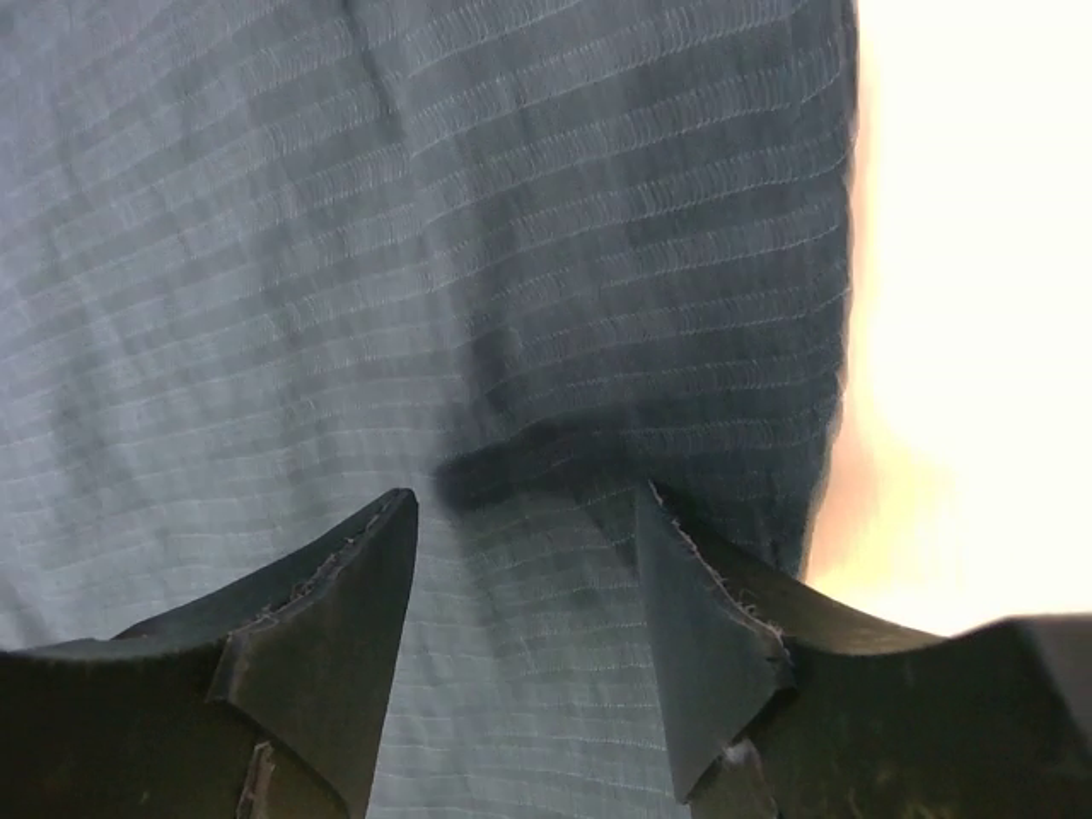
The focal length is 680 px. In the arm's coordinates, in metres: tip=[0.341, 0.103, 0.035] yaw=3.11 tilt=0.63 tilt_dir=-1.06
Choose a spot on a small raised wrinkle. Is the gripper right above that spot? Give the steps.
Small raised wrinkle: pixel (514, 466)
Where the gripper would land: (528, 498)
Error right in the picture ~ -0.003 m
Error up in the picture ~ 0.008 m
Picture right, in the arm's axes = (cos(yaw), sin(yaw)) = (cos(3.11), sin(3.11)) = (-1.000, 0.032)
Picture up, in the arm's axes = (-sin(yaw), cos(yaw)) = (-0.032, -1.000)
Move = error right * picture right + error up * picture up = -0.003 * (-1.000, 0.032) + 0.008 * (-0.032, -1.000) = (0.003, -0.008) m
Target = tip + move = (0.341, 0.103) + (0.003, -0.008) = (0.344, 0.095) m
Distance to move = sqrt(0.003**2 + (-0.008)**2) = 0.009 m
Lined up (within 0.02 m)? 0.009 < 0.02, so yes
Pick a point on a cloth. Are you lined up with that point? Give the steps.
Cloth: pixel (343, 256)
Where the gripper would land: (528, 498)
Error right in the picture ~ -0.044 m
Error up in the picture ~ 0.052 m
Picture right, in the arm's axes = (cos(yaw), sin(yaw)) = (cos(3.11), sin(3.11)) = (-1.000, 0.032)
Picture up, in the arm's axes = (-sin(yaw), cos(yaw)) = (-0.032, -1.000)
Move = error right * picture right + error up * picture up = -0.044 * (-1.000, 0.032) + 0.052 * (-0.032, -1.000) = (0.042, -0.053) m
Target = tip + move = (0.341, 0.103) + (0.042, -0.053) = (0.383, 0.050) m
Distance to move = sqrt(0.042**2 + (-0.053)**2) = 0.068 m
Lined up (within 0.02 m)? 0.068 >= 0.02, so no
